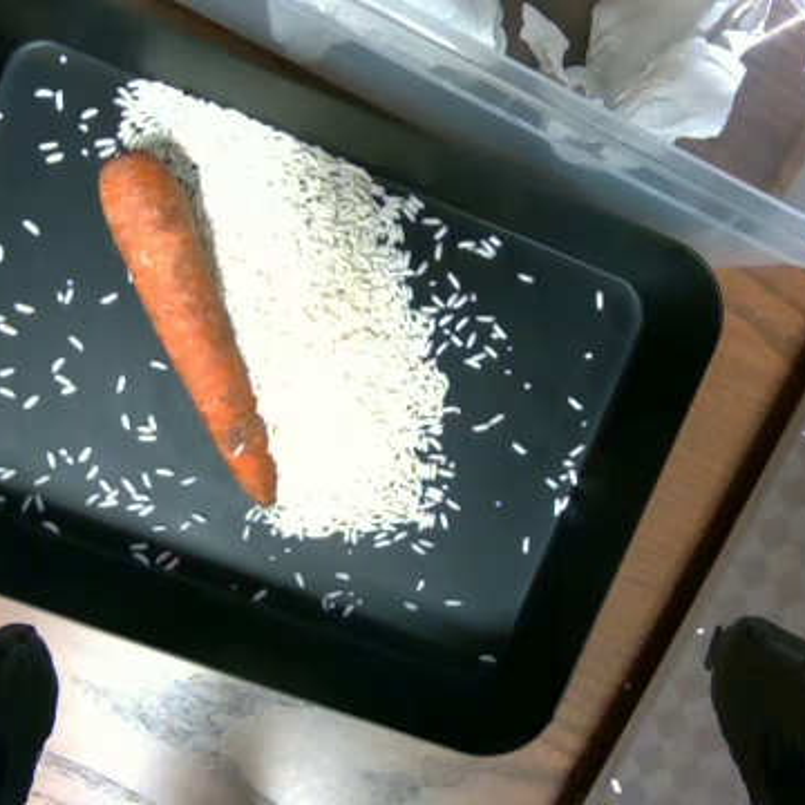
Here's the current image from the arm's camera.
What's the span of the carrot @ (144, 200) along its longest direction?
about 0.128 meters
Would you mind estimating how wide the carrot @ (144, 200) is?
about 0.024 meters
